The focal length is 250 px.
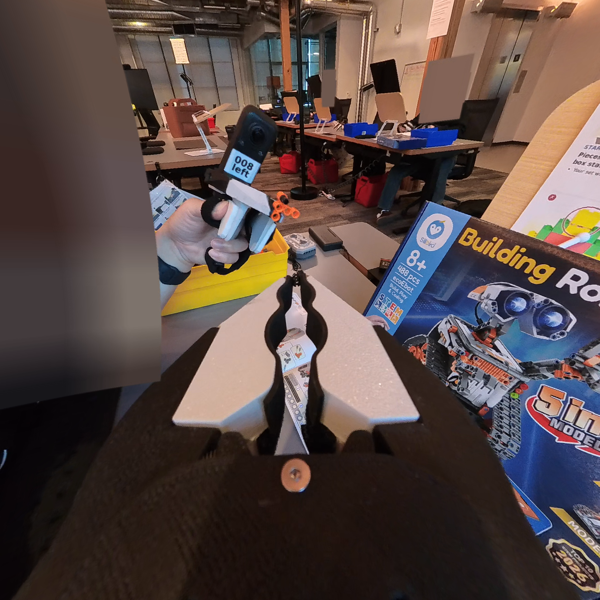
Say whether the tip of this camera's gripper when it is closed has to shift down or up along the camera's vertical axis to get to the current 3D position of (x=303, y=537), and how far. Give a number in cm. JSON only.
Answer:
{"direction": "down", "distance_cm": 5.3}

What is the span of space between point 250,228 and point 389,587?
0.29 meters

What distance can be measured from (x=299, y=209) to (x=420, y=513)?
10.488 ft

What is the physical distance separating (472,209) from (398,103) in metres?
1.23

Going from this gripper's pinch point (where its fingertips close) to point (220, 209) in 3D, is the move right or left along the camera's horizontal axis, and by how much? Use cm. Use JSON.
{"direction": "left", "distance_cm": 8.0}

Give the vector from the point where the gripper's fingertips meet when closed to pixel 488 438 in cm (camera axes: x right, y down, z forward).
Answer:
(18.7, 14.9, 9.4)

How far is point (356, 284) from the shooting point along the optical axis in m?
0.57

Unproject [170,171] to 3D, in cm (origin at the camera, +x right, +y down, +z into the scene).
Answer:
(-77.7, -77.3, 151.4)

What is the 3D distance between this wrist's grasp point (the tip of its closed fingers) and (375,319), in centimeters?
25.7

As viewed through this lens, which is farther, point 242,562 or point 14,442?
point 14,442

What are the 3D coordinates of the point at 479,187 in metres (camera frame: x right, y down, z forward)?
(2.440, -1.525, 3.427)

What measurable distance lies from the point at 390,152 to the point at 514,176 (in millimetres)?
2179

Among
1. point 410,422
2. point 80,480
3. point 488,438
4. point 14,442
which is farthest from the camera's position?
point 14,442

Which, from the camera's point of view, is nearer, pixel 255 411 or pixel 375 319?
pixel 255 411

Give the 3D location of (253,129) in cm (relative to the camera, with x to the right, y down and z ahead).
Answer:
(-5.6, -20.3, 30.0)

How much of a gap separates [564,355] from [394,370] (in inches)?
9.06

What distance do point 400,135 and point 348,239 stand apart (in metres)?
1.91

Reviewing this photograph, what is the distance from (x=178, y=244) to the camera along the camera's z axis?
0.32 metres

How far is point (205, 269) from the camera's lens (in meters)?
0.46

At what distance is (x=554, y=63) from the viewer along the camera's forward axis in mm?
4999

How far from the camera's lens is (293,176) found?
436.3 centimetres

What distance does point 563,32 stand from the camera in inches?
188.54

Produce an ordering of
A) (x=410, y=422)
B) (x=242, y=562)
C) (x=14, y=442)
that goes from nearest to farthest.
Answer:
(x=242, y=562) < (x=410, y=422) < (x=14, y=442)

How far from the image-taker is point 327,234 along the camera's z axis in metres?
0.74

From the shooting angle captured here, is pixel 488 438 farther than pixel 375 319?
No

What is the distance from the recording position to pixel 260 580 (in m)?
0.04

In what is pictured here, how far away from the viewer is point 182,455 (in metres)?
0.06
